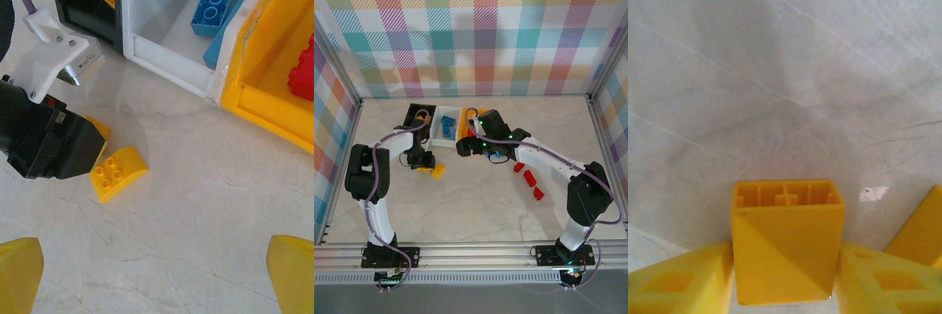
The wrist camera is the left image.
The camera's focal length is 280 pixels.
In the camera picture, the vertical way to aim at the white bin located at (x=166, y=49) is up.
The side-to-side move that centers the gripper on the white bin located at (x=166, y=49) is 1.3 centimetres to the right.
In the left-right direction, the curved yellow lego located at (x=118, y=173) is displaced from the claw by 3.4 centimetres to the left.
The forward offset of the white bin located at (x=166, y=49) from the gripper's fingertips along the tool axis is 20.0 centimetres.
